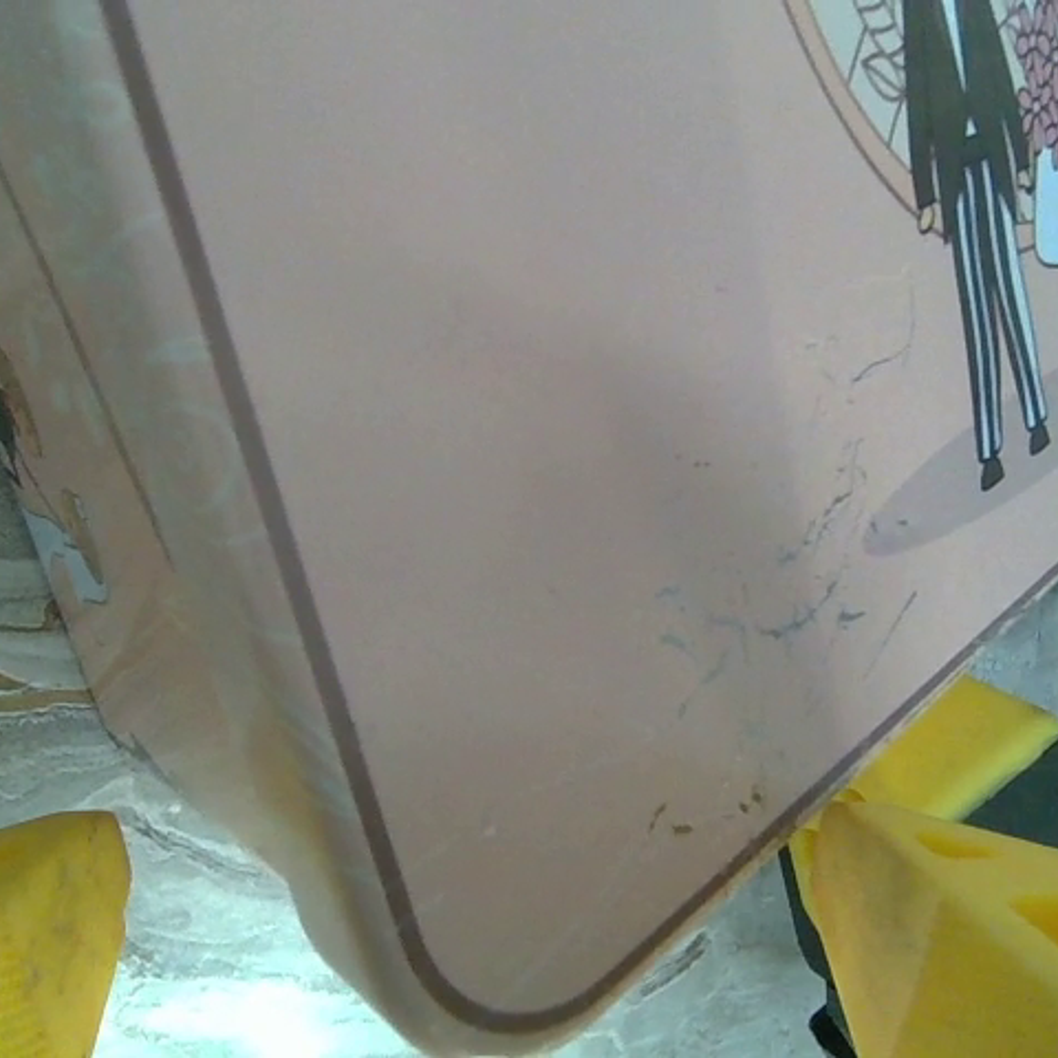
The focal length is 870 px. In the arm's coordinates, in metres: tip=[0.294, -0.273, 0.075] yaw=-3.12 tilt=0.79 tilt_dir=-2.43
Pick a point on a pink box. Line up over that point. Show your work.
Pink box: pixel (527, 457)
Spot straight below the gripper: (466, 855)
Gap right in the image ≈ -0.014 m, after correcting for the viewing angle (in raw pixels, the point is right of the landing spot)
Gap up in the image ≈ 0.039 m
Image right, in the arm's axes = (cos(yaw), sin(yaw)) = (cos(-3.12), sin(-3.12)) = (-1.000, -0.022)
Image up, in the arm's axes = (-sin(yaw), cos(yaw)) = (0.022, -1.000)
Move = gap right · image right + gap up · image up = -0.014 · (-1.000, -0.022) + 0.039 · (0.022, -1.000) = (0.015, -0.039) m
New position = tip + move = (0.294, -0.273) + (0.015, -0.039) = (0.309, -0.312) m
Length of the move = √(0.015² + (-0.039)²) = 0.042 m
Lined up before moving (within 0.02 m)? 0.042 ≥ 0.02, so no
